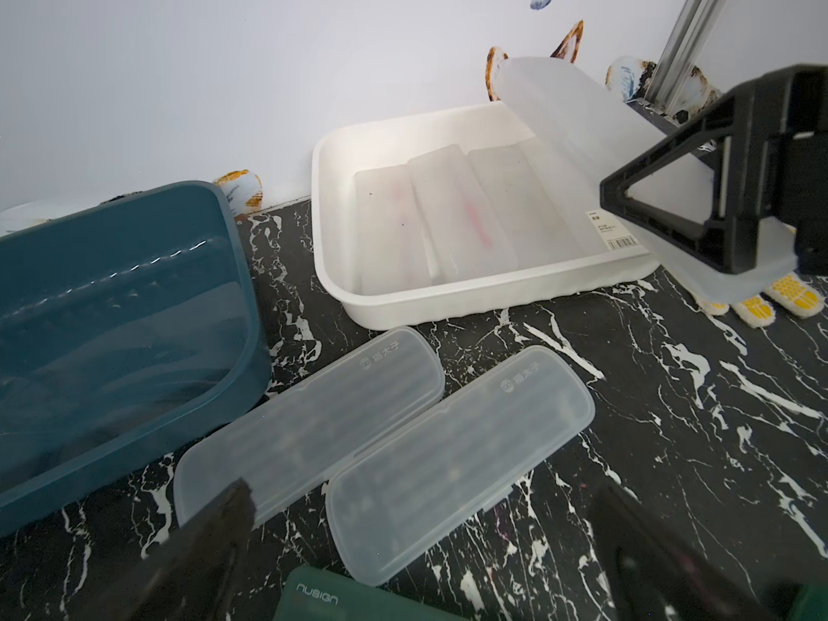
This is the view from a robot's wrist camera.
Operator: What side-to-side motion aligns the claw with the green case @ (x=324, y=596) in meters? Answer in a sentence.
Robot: The arm's lateral step to align the jaws with the green case @ (x=324, y=596) is 0.061 meters to the left.
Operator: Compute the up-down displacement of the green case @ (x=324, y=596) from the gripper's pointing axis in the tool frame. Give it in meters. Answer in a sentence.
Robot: Measured in the wrist cam image, the green case @ (x=324, y=596)'s vertical distance from the end effector's aim line is 0.156 meters down.
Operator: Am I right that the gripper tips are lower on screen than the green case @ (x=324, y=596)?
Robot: No.
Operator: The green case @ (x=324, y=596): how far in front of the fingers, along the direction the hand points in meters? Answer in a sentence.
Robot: The forward distance from the fingertips along the gripper's axis to the green case @ (x=324, y=596) is 0.050 meters.
